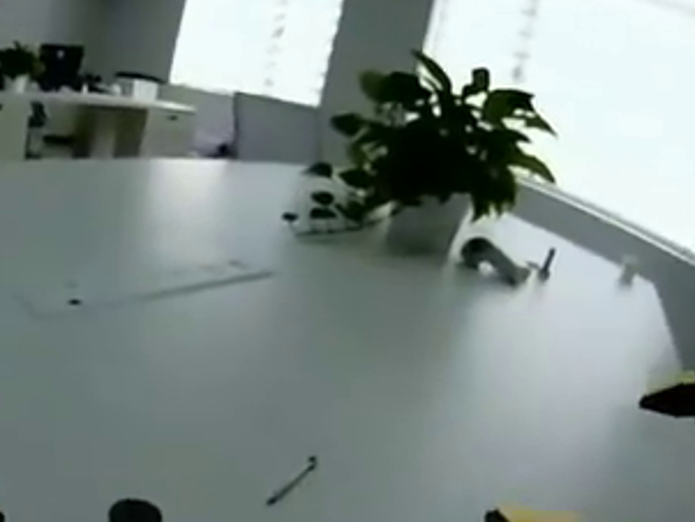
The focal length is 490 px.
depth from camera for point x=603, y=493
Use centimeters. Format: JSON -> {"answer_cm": 34.2}
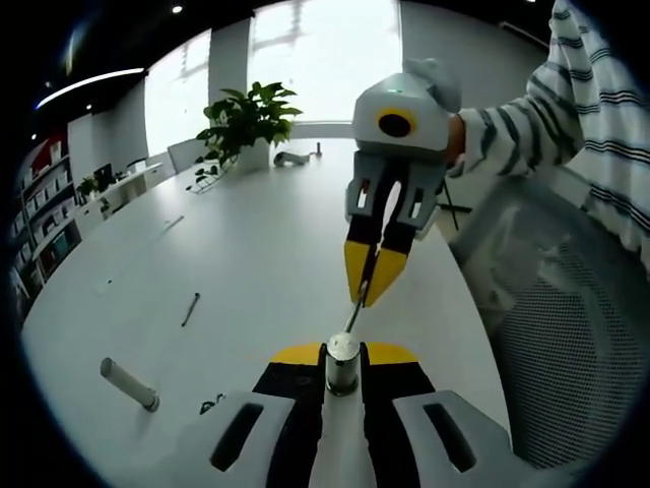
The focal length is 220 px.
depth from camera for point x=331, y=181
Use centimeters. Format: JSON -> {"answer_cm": 59.2}
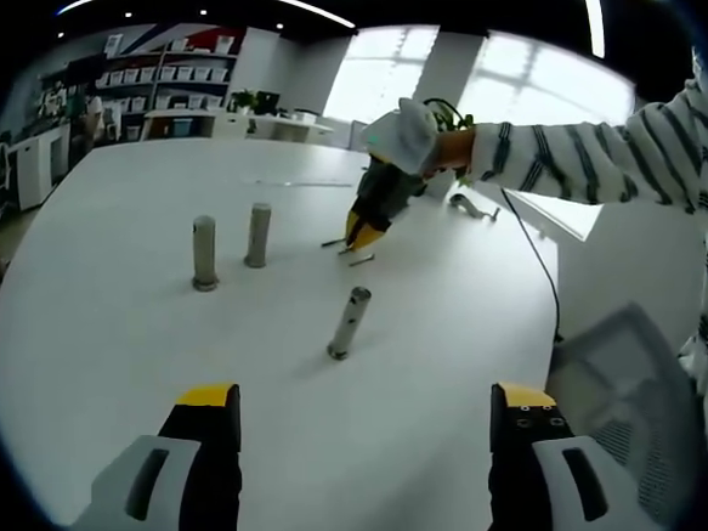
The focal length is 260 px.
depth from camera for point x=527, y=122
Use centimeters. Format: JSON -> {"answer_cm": 180.5}
